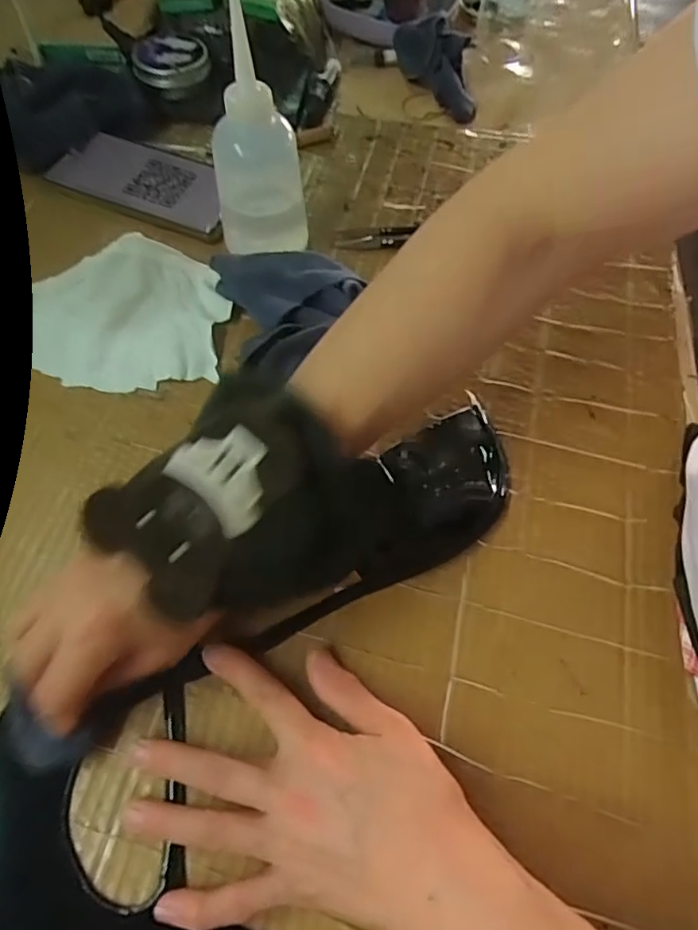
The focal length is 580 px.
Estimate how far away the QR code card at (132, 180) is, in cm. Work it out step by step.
Endpoints: (46, 172), (220, 235)
Physical size: about 15.3 cm
Apparent size = sqrt((220 - 46)^2 + (235 - 172)^2) = 185 px
Depth = focal length * physical size / apparent size = 580 * 15.3 / 185 = 48.0 cm
